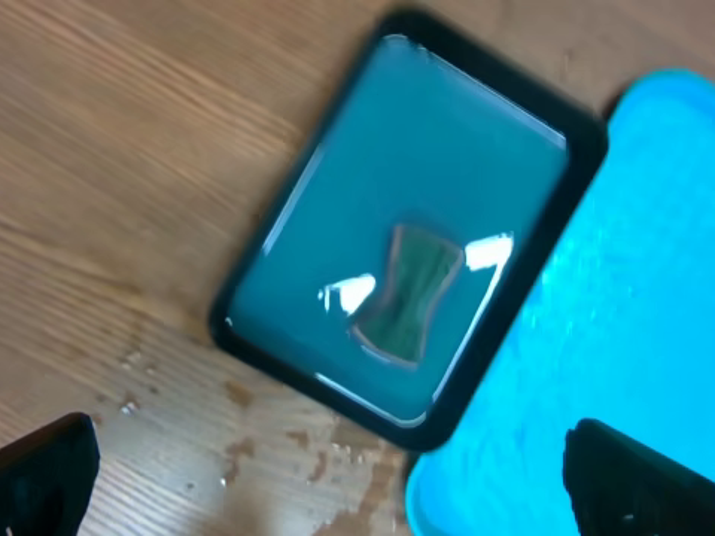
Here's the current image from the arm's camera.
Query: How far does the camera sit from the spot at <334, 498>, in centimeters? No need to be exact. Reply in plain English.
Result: The camera sees the spot at <334, 498> at a depth of 36 centimeters.
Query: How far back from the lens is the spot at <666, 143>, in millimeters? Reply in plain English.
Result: Along the camera's viewing axis, the spot at <666, 143> is 392 millimeters out.
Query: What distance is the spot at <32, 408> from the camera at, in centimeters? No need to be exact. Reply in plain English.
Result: Along the camera's viewing axis, the spot at <32, 408> is 34 centimeters out.
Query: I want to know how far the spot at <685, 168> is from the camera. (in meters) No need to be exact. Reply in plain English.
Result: In camera coordinates, the spot at <685, 168> has a depth of 0.39 meters.
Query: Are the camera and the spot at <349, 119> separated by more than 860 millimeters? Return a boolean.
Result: false
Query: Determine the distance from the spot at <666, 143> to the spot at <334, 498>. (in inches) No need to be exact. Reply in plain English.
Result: A straight line from the spot at <666, 143> to the spot at <334, 498> would be 15 inches long.
